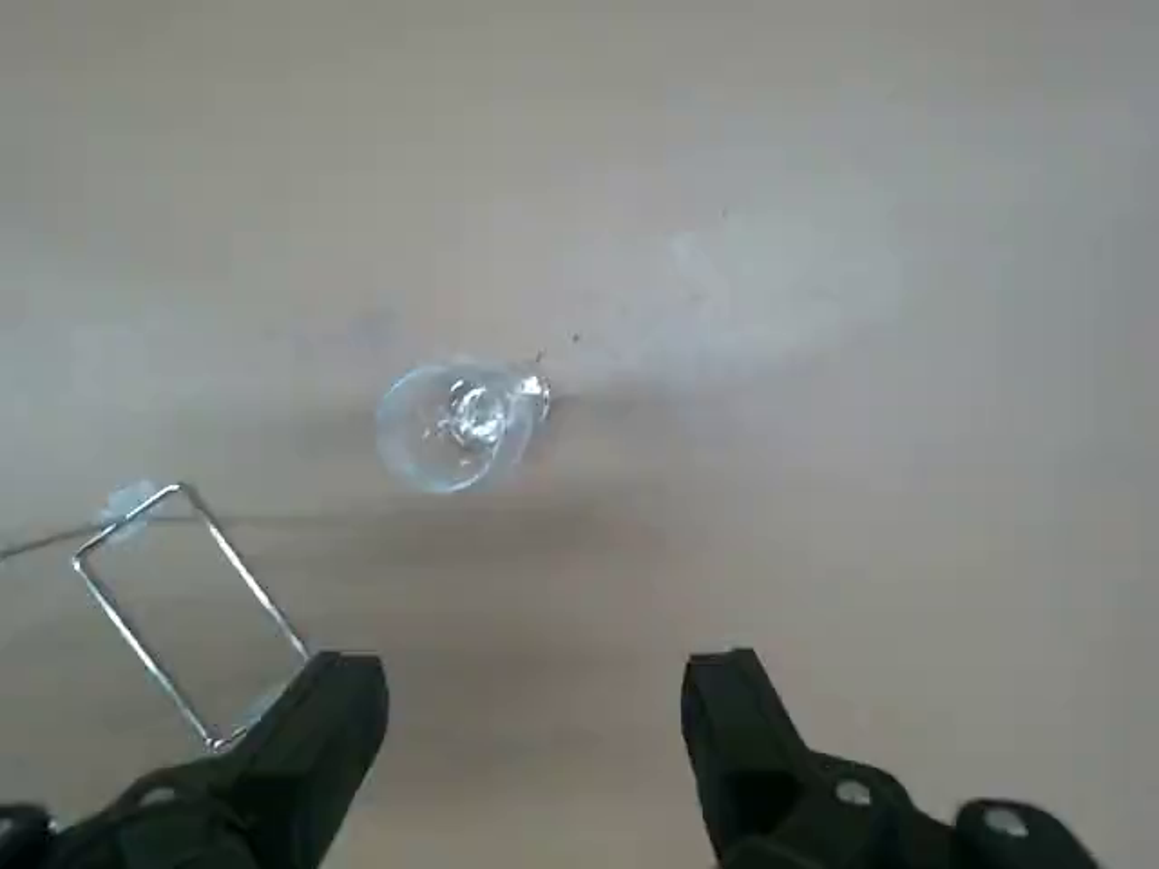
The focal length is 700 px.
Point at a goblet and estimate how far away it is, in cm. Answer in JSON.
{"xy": [455, 424], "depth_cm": 54.3}
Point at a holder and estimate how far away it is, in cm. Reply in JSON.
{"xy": [180, 607], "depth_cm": 57.2}
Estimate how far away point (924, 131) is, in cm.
49.9
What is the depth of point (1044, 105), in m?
0.493
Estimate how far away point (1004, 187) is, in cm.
50.1
